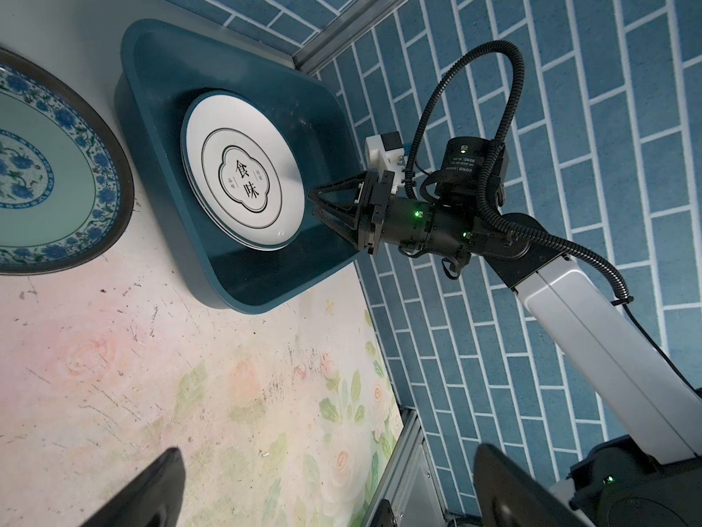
Question: Identify whichever of the point at (389, 229) and the point at (644, 44) lies farther from the camera.
Answer: The point at (644, 44).

Question: What's the distance to the point at (533, 280) from the camera position? No need to be exact. Don't use digits.
Answer: Two hundred ninety-eight millimetres.

Question: Estimate the true distance between the point at (108, 305) and the point at (389, 229). No need to be exact. Don't use digits.
Answer: Two hundred eighty-one millimetres.

Question: Estimate how far from the lens the point at (108, 305) is. No need to be exact. Don't use digits.
Answer: Two hundred thirty millimetres.

Question: From the point at (533, 280), how far is the point at (572, 427)? No need to be exact. Don't use digits.
Answer: Four hundred eighteen millimetres.

Question: Is the point at (132, 453) more distant from the camera than 500 millimetres? Reply YES or NO.
Answer: NO.

Question: Please tell me the depth of the point at (572, 427) as seen from the camera. No need to be exact. Don't use digits.
Answer: Five hundred forty-two millimetres.

Question: So how far away from us is the point at (601, 385) in this picture? No need to be exact. Don't use digits.
Answer: Two hundred seventy-six millimetres.

